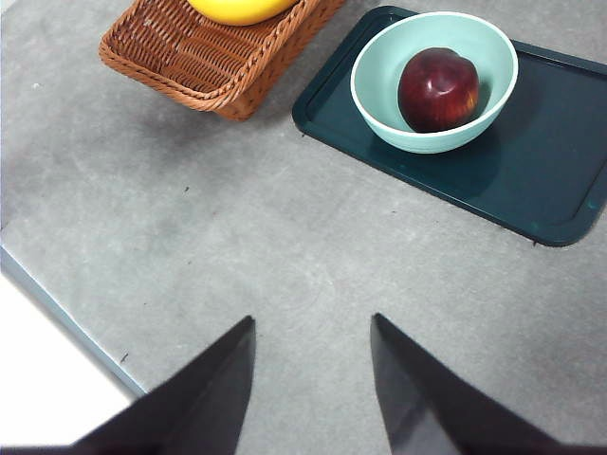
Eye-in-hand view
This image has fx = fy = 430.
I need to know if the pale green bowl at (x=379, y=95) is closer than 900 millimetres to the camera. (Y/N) Y
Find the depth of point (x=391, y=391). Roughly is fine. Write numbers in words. ninety-nine millimetres
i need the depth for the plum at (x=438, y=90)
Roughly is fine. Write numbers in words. three hundred fourteen millimetres
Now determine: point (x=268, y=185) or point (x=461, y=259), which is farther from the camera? point (x=268, y=185)
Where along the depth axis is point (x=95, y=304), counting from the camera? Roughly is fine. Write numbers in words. three hundred seventy-seven millimetres
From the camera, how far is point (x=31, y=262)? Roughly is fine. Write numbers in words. four hundred sixteen millimetres
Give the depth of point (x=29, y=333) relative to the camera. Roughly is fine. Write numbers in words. three hundred eighty-one millimetres
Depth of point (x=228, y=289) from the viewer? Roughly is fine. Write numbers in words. three hundred fifty-one millimetres
